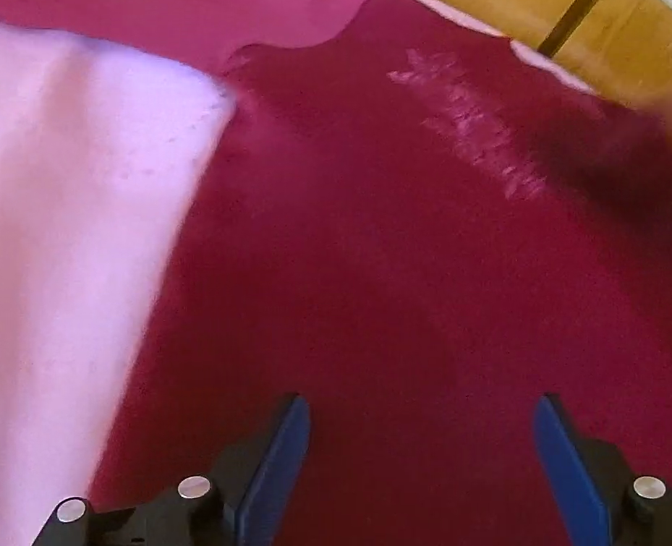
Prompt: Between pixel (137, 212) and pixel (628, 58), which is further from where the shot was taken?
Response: Pixel (628, 58), I'd say.

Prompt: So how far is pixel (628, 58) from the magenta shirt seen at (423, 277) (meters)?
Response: Around 0.46 m.

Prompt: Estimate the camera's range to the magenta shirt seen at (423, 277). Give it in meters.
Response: It's 0.18 m away.

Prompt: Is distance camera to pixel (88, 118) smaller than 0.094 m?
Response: no

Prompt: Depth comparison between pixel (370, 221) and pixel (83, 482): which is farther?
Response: pixel (370, 221)

